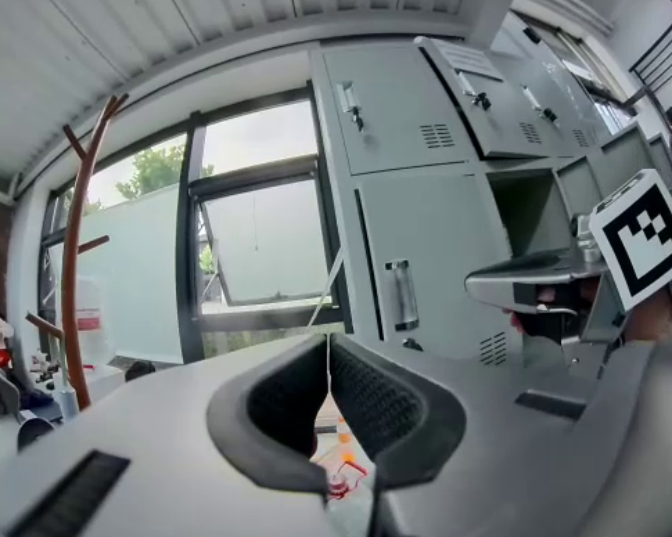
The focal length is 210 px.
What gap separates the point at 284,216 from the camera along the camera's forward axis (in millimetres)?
1250

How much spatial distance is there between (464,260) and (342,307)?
77.2cm

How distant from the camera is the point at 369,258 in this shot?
1.239ft

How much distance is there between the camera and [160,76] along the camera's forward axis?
86.5 cm

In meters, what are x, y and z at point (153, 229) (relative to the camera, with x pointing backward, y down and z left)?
(-1.278, -0.252, 1.399)

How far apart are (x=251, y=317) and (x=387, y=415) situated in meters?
1.212

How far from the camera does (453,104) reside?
389mm

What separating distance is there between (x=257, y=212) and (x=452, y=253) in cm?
120.5

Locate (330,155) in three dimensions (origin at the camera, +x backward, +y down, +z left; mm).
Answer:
(-405, -239, 11)

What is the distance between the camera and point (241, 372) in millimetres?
72

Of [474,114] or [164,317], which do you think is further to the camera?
[164,317]

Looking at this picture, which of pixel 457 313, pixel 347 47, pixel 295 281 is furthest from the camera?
pixel 295 281

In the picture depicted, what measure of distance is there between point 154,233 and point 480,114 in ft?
6.402

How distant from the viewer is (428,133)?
0.384 metres

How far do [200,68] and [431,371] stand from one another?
197.1cm

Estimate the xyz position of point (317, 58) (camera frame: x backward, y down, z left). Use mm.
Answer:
(-414, -584, 47)

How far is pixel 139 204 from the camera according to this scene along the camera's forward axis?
1298 mm

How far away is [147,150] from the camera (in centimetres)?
133.4

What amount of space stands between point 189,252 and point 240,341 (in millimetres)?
661

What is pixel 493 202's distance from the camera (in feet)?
1.199

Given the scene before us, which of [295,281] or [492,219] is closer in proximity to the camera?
[492,219]

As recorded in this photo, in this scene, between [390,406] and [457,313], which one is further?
[457,313]

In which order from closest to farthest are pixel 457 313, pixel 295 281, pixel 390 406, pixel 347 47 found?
pixel 390 406 → pixel 457 313 → pixel 347 47 → pixel 295 281
